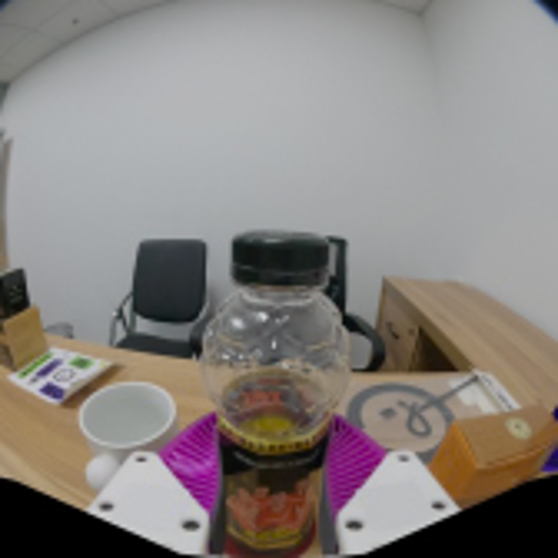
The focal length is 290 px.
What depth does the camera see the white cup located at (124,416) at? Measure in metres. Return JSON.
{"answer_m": 0.231}
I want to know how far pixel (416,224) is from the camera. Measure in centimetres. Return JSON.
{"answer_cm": 146.3}
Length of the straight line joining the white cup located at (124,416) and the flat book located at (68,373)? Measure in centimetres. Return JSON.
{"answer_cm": 22.9}
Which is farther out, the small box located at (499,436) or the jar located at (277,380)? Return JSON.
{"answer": "small box"}
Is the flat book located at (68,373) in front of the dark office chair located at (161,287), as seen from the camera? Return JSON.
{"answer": true}
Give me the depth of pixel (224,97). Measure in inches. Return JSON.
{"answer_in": 52.8}
